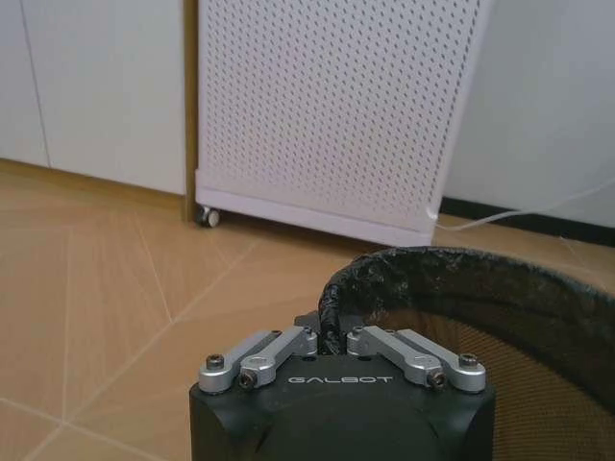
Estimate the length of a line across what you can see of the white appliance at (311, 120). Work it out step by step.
Real span ≈ 54.2 cm
Opposite edges: (200, 118), (458, 123)
Span in pixels = √((458 - 200)² + (123 - 118)²) = 258 px
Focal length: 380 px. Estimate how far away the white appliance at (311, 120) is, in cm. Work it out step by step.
Distance = focal length × real span / span in pixels = 380 × 54.2 / 258 = 79.8 cm
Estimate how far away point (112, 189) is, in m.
0.997
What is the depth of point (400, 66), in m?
0.695
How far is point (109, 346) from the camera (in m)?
0.535
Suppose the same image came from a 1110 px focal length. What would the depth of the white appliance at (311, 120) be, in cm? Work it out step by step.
Distance = focal length × real span / span in pixels = 1110 × 54.2 / 258 = 233.2 cm
